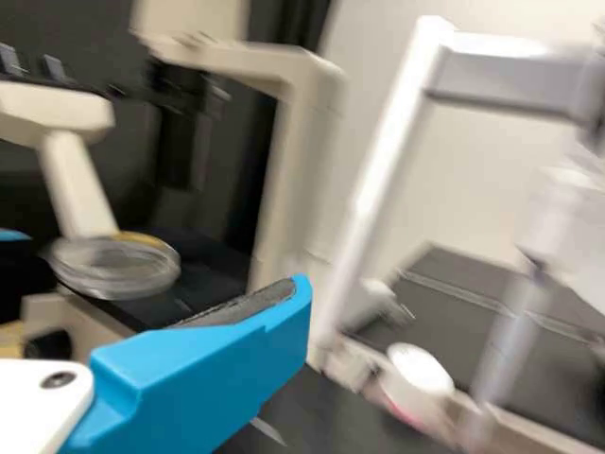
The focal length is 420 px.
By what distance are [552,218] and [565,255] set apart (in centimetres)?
2.6

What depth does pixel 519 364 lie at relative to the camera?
40.9cm

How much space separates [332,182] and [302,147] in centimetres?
89.0

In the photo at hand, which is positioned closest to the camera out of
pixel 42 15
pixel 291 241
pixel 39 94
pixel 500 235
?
pixel 291 241

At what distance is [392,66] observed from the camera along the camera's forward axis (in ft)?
3.570

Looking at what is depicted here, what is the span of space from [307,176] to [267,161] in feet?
3.165

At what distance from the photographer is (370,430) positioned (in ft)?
0.875

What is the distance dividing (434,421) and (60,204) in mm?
414

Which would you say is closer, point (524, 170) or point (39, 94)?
point (39, 94)

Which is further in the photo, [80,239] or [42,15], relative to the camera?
[42,15]

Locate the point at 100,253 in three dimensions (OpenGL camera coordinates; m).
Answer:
(-0.167, -0.023, -0.354)

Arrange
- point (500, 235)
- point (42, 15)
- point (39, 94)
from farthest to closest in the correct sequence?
point (500, 235) → point (42, 15) → point (39, 94)

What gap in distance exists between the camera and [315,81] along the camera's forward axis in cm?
28.3

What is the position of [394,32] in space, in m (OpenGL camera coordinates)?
(0.234, 0.491, -1.087)

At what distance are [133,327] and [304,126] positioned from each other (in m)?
0.188

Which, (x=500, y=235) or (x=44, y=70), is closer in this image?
(x=44, y=70)

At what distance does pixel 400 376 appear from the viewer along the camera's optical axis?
0.303m

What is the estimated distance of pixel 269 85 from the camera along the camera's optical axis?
0.322m

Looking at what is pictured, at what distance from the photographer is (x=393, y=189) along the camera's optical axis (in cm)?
36.9

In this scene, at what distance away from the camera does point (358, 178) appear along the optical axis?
1.132 metres

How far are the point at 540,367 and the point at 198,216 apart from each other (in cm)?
86.8

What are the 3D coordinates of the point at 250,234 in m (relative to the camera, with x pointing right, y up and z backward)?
(-0.160, -0.024, -1.301)

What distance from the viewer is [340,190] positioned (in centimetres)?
116.2
